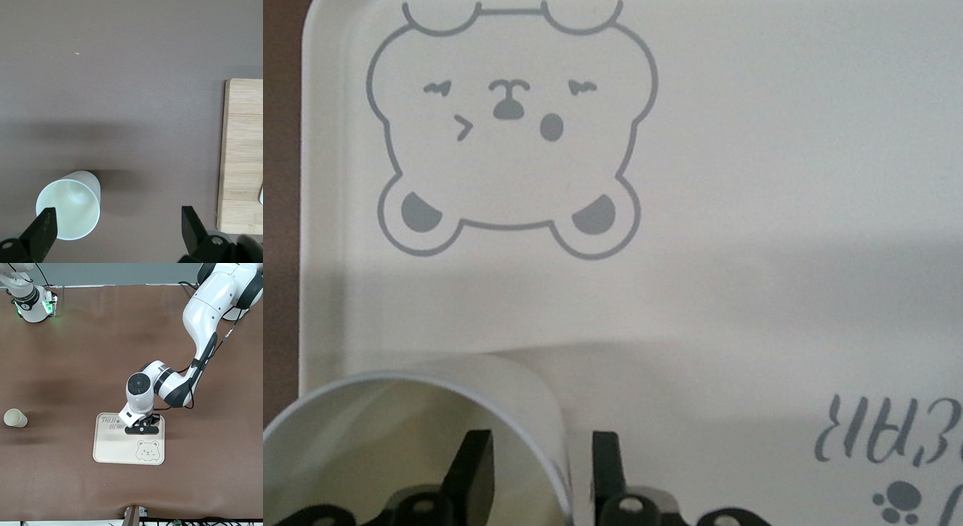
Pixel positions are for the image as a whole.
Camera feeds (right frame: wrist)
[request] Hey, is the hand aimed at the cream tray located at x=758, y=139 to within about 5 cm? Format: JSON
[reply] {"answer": false}
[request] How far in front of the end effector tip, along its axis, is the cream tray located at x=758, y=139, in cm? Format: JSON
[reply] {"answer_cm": 3.5}
